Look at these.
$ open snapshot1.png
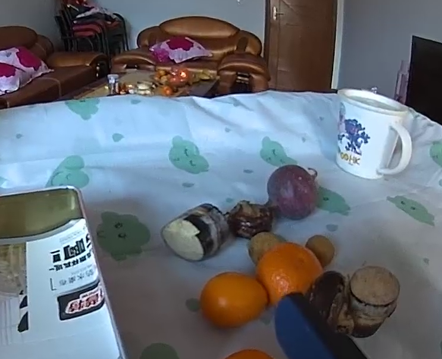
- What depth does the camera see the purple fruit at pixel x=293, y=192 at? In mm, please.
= 324
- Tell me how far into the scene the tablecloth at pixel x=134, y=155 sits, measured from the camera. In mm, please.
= 420
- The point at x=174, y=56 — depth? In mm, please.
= 3365
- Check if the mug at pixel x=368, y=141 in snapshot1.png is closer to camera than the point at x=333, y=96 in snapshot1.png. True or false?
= true
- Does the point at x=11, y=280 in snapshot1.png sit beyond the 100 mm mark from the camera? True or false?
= true
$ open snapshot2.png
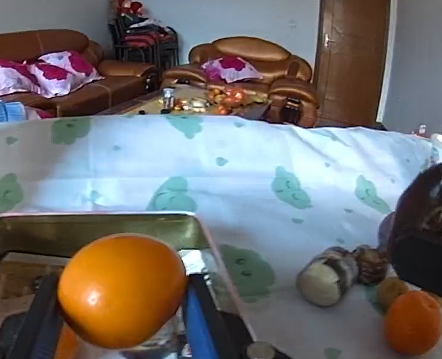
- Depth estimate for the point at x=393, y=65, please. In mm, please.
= 3890
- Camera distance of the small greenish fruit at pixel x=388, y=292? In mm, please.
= 253
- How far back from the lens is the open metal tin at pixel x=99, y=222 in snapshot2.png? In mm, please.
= 244
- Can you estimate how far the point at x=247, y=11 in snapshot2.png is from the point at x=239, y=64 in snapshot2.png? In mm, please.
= 975
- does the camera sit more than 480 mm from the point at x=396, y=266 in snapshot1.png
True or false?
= false
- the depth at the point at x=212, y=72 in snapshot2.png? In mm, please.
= 3479
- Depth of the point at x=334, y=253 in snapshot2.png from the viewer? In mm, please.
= 259
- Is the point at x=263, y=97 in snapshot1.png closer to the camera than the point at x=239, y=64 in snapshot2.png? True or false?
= true
